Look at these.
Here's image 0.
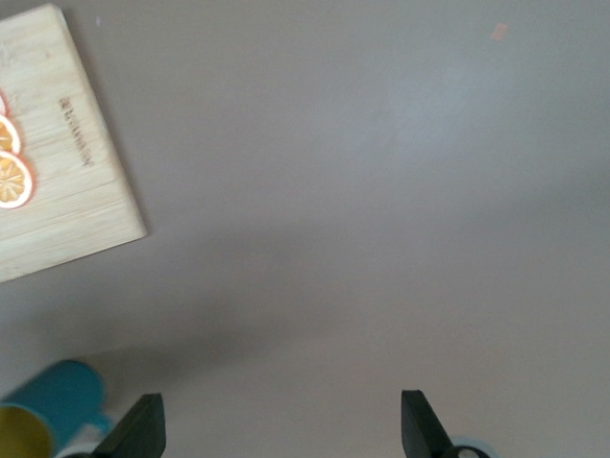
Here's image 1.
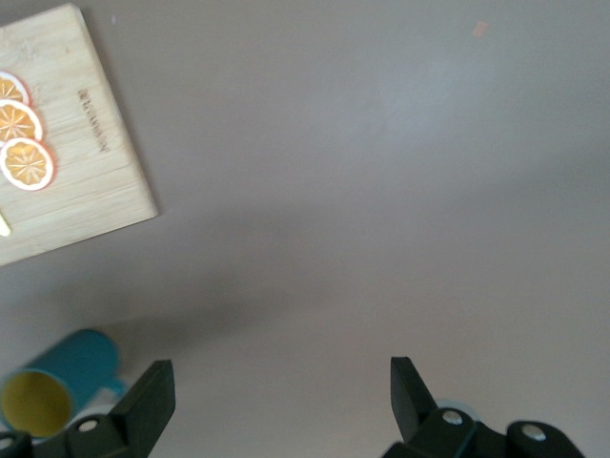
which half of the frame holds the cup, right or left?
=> left
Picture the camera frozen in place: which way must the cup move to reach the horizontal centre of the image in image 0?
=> right
